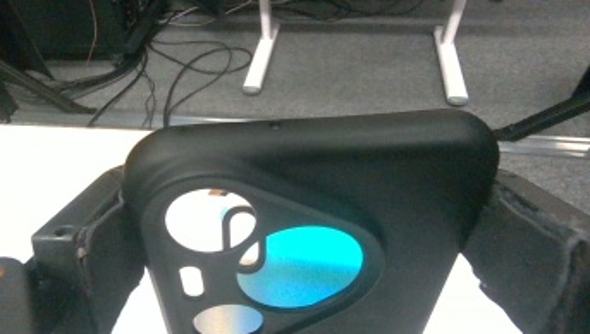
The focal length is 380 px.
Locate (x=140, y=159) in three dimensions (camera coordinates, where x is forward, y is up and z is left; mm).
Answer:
(73, 2, 31)

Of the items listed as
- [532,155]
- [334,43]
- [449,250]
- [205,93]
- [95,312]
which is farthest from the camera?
[334,43]

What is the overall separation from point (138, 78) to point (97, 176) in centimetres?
131.8

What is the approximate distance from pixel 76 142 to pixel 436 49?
156.0 cm

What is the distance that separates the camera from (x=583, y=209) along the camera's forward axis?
1.11m

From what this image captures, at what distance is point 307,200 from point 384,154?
0.059 feet

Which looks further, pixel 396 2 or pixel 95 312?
pixel 396 2

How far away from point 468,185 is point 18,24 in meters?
1.49

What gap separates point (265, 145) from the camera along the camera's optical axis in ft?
0.24

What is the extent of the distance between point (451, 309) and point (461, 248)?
0.20m

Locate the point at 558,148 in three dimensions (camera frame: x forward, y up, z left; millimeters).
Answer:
(1248, 58, -831)

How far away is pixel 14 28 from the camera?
46.08 inches

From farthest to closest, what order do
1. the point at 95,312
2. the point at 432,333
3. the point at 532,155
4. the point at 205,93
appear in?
the point at 205,93 > the point at 532,155 > the point at 432,333 > the point at 95,312

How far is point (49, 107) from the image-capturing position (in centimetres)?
139.1

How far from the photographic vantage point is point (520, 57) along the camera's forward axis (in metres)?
1.58

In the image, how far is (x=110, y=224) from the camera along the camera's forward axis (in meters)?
0.07

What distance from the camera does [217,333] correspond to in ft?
0.31

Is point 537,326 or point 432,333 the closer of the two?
point 537,326

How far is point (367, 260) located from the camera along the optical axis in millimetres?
88

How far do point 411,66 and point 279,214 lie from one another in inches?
63.14

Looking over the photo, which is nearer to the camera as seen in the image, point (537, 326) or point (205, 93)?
point (537, 326)

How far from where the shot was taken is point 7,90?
136.9cm

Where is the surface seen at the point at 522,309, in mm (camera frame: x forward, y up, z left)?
(79, -28, -45)
